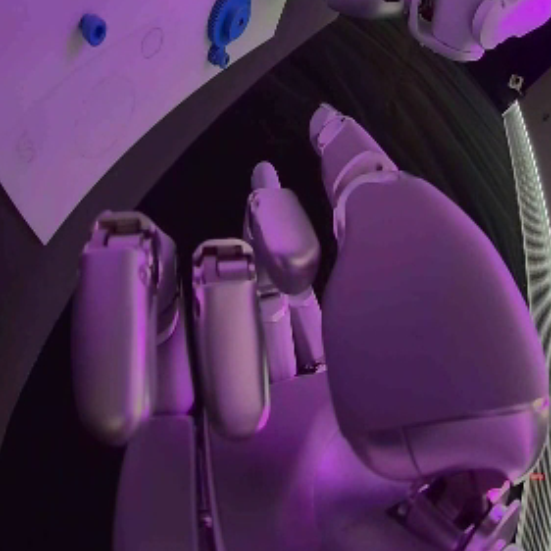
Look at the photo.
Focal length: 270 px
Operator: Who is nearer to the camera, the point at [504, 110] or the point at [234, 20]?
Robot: the point at [234, 20]
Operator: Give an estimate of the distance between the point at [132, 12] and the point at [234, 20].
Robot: 0.120 m
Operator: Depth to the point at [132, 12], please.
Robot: 0.142 m
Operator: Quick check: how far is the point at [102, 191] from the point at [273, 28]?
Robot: 0.315 m
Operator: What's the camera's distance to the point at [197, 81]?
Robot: 0.276 m
